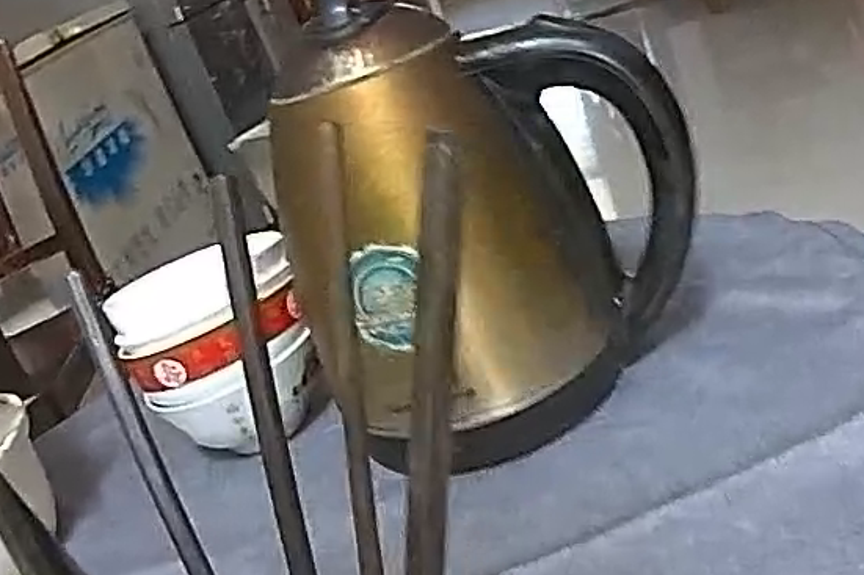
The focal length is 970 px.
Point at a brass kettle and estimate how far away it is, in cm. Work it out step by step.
Location: (551, 315)
Edge pixels: (278, 209), (680, 278)
Apparent size = √((680 − 278)² + (278 − 209)²) = 408 px
Real size ≈ 19.8 cm
Depth = focal length × real size ÷ apparent size = 970 × 19.8 ÷ 408 = 47.1 cm
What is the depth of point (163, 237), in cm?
224.5
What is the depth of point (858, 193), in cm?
198.2
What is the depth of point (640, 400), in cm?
48.0
